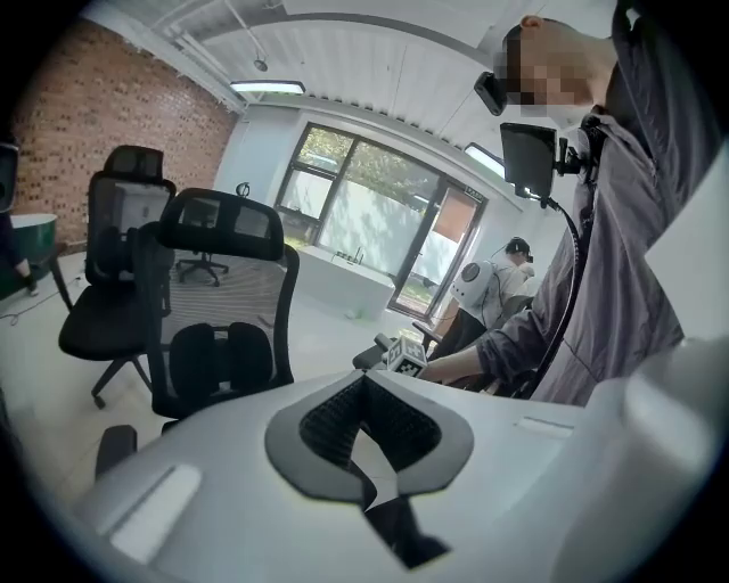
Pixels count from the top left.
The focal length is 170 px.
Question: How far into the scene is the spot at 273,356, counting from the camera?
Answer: 0.53 meters

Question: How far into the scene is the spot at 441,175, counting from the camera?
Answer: 2.60 meters

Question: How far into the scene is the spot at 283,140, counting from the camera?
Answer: 2.28 meters

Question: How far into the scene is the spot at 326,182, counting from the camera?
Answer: 2.70 meters

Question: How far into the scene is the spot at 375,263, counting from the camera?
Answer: 3.06 meters

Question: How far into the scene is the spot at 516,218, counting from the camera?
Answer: 2.47 meters

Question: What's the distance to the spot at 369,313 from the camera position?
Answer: 2.41 meters

